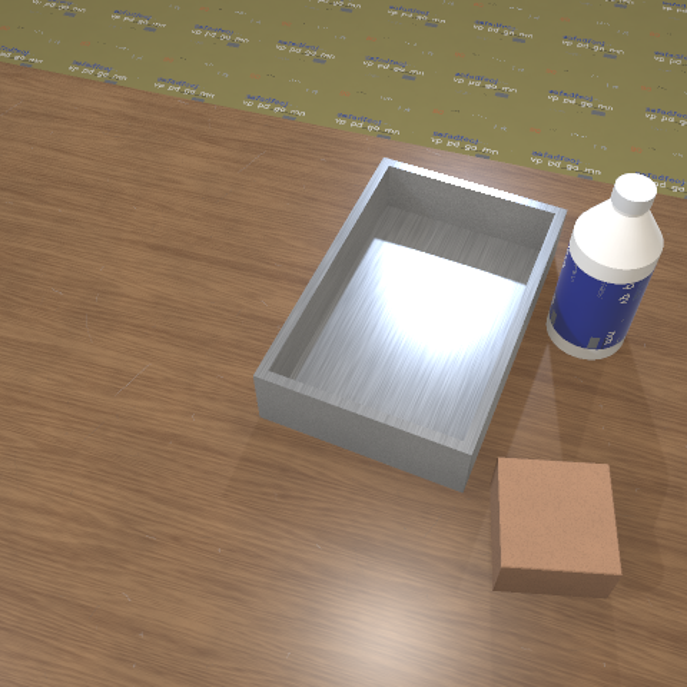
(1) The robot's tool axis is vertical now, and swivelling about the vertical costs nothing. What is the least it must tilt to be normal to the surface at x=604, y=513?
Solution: 0°
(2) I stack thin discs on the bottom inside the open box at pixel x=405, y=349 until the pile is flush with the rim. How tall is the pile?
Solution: 0.051m
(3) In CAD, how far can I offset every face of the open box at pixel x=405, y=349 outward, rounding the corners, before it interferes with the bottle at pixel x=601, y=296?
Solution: 0.013m
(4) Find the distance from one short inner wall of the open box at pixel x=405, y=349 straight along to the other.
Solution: 0.251m
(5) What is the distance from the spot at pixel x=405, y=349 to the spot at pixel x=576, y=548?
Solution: 0.226m
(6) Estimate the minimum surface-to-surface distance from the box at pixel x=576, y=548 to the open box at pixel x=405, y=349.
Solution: 0.017m
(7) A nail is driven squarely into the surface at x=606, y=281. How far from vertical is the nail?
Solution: 90°
